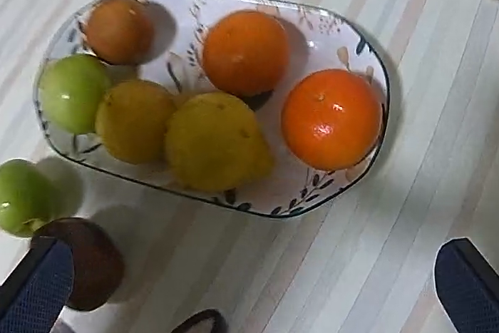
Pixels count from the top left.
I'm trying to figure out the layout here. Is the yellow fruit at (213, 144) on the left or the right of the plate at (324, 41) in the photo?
left
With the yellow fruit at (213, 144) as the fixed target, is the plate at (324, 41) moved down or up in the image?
down
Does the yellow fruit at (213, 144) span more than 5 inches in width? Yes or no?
no
